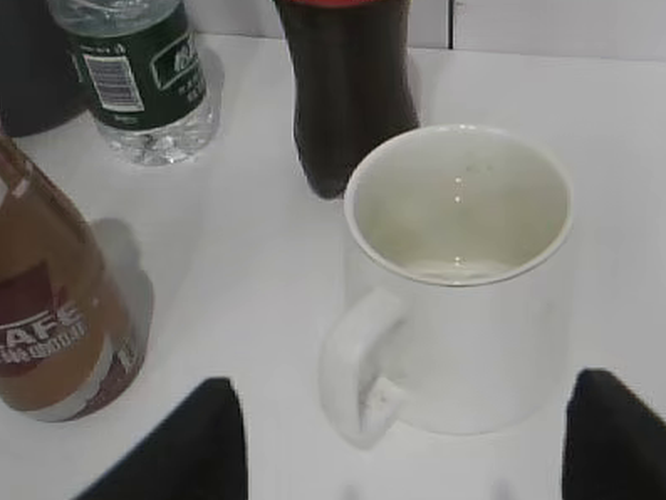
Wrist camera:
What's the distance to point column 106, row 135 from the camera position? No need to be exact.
42 cm
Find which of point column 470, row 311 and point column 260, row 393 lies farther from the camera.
point column 260, row 393
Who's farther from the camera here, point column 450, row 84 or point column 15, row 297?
point column 450, row 84
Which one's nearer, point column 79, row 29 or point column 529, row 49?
point column 79, row 29
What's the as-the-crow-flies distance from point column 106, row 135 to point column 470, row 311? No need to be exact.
24 cm
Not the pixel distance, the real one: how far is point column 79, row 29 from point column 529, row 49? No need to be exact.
24 cm
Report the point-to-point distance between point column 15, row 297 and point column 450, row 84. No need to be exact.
26 cm
